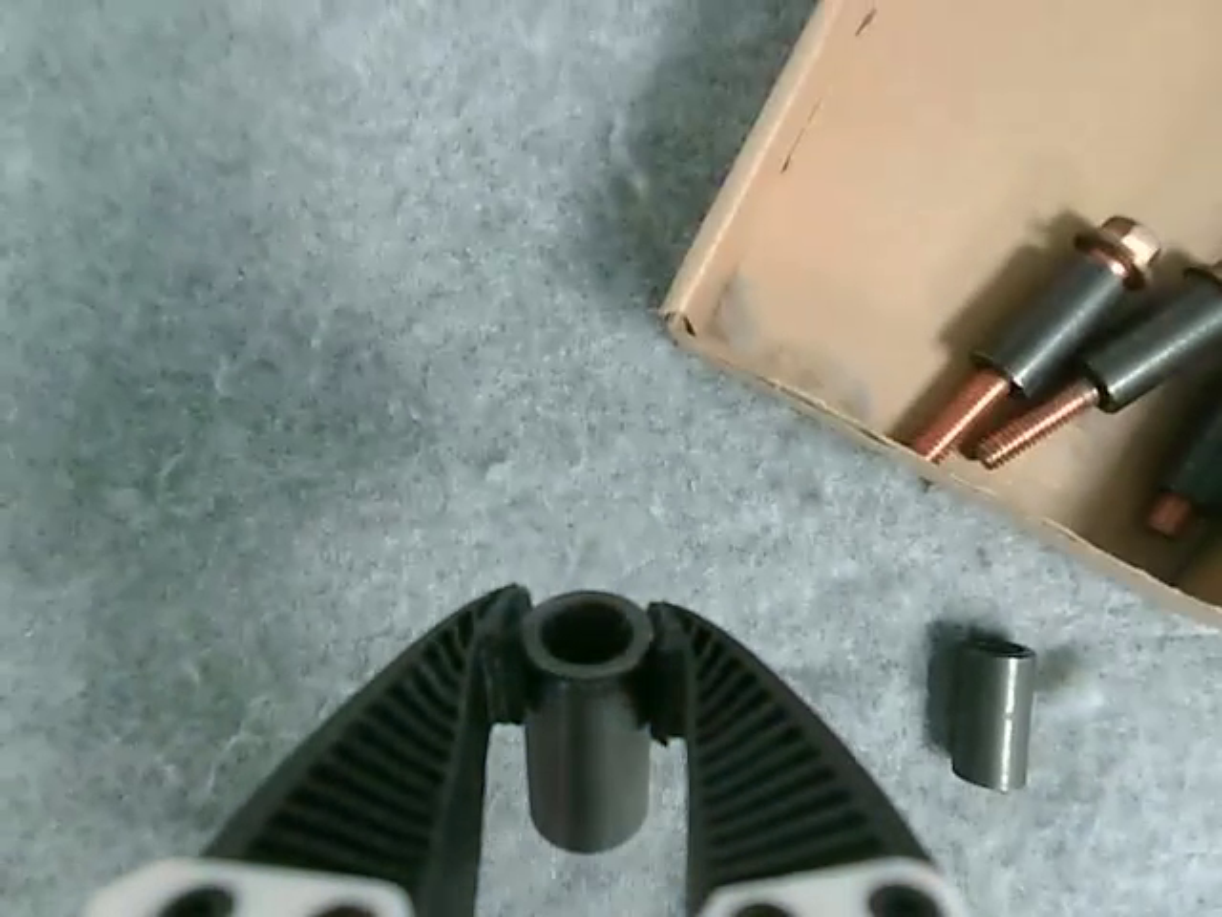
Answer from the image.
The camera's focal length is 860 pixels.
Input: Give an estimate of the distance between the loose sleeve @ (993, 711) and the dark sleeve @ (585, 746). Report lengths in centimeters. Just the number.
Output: 14.2
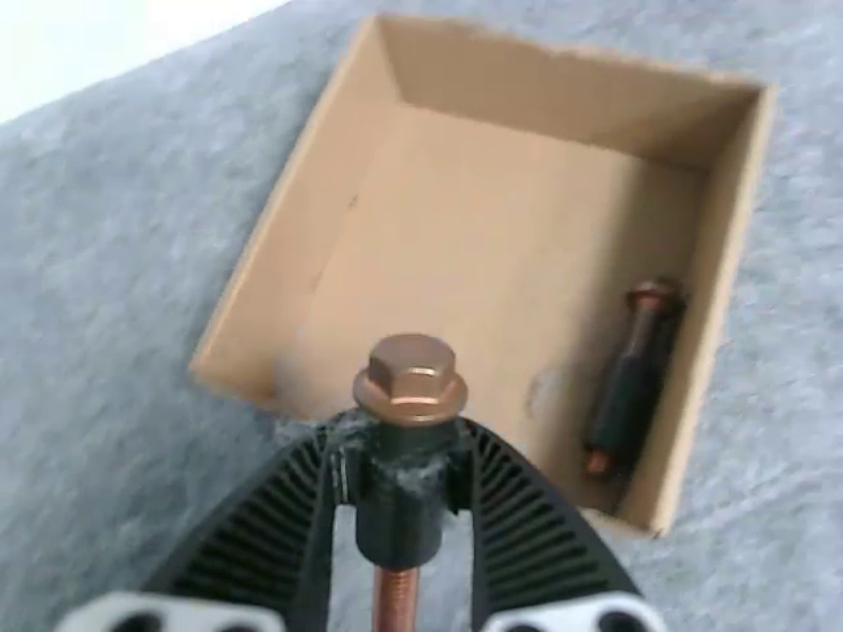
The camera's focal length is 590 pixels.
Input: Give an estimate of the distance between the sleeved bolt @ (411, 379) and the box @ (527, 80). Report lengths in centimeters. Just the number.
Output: 17.7
